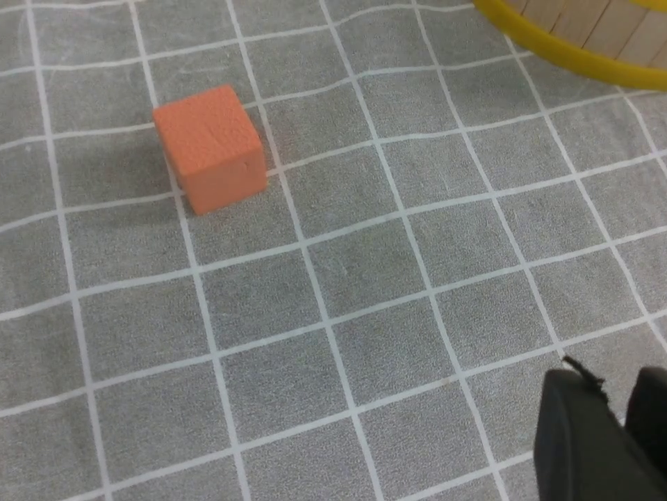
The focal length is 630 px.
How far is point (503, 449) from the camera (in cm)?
26.1
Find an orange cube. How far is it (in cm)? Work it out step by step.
Location: (209, 136)
Edge pixels: (194, 95), (232, 203)
Apparent size = √((232 - 194)² + (203 - 95)²) = 114 px
Actual size ≈ 4.9 cm
Distance = focal length · actual size / apparent size = 630 · 4.9 / 114 = 27.1 cm
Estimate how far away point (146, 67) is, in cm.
31.3
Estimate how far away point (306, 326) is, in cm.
27.0
